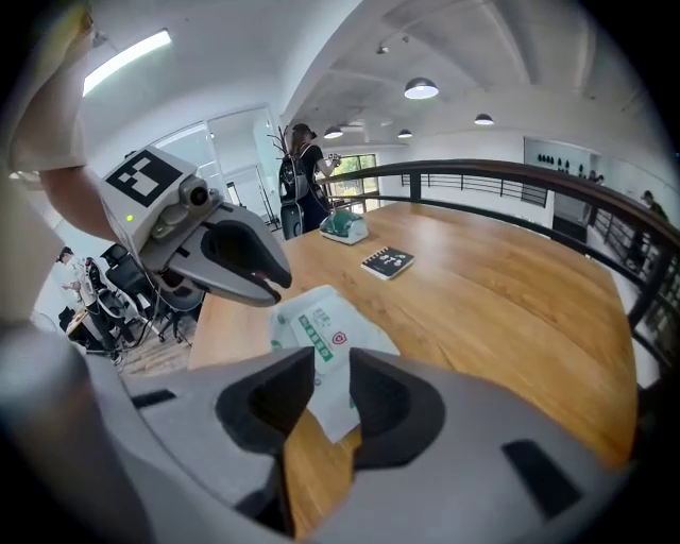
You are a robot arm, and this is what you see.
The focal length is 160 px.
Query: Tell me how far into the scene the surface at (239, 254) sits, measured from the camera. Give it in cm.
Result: 16.7cm
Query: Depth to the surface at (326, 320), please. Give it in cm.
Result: 19.0cm
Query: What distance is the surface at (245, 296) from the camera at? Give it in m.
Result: 0.117m
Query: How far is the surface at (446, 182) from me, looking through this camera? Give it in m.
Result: 5.704m
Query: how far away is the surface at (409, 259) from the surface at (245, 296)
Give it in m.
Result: 0.308m
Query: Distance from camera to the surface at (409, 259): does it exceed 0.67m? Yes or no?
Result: no
